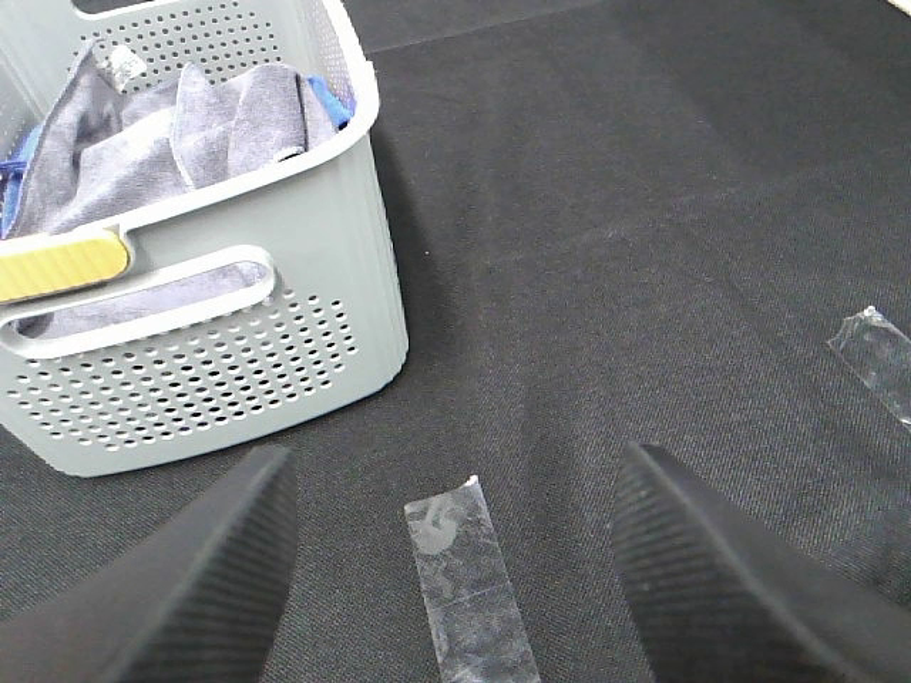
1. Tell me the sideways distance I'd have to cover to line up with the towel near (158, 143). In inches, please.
7.6 to the left
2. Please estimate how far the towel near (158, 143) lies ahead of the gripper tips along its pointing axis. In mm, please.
387
